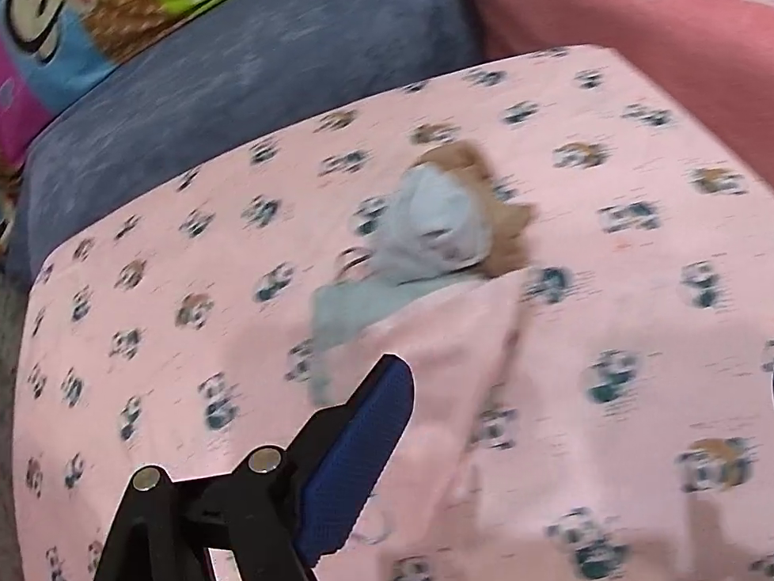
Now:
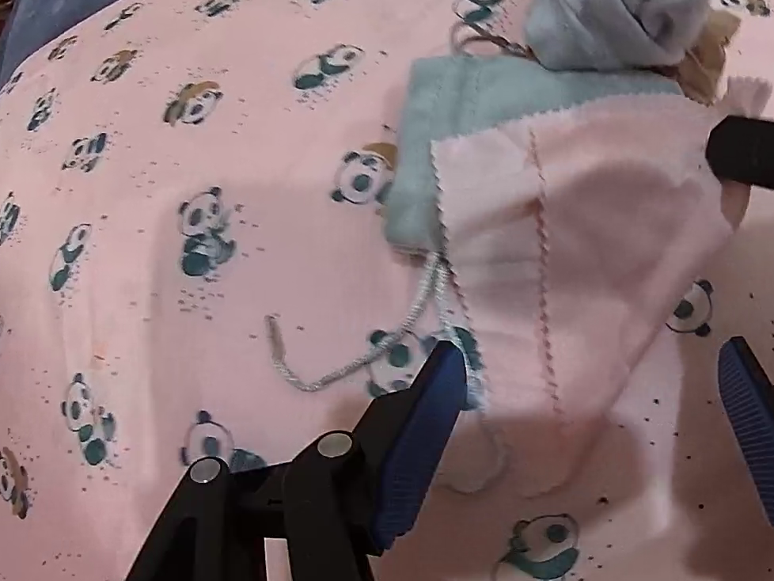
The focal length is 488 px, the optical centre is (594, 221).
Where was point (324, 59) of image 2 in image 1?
[272, 276]
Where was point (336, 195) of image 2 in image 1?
[289, 376]
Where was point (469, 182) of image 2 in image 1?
[346, 372]
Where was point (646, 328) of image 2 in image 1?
[465, 446]
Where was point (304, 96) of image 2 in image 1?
[264, 306]
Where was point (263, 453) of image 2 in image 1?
hidden
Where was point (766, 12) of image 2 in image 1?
[600, 160]
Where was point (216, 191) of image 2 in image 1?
[220, 375]
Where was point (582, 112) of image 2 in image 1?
[402, 323]
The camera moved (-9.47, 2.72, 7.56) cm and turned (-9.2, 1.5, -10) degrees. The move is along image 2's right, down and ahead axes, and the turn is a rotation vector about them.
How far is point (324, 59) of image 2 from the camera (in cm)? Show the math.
Match in image 1: (272, 276)
Lens distortion: too large to triangulate
Estimated depth ≈ 18.0 cm
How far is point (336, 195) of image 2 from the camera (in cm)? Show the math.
Match in image 1: (289, 376)
Lens distortion: too large to triangulate
Estimated depth ≈ 14.8 cm
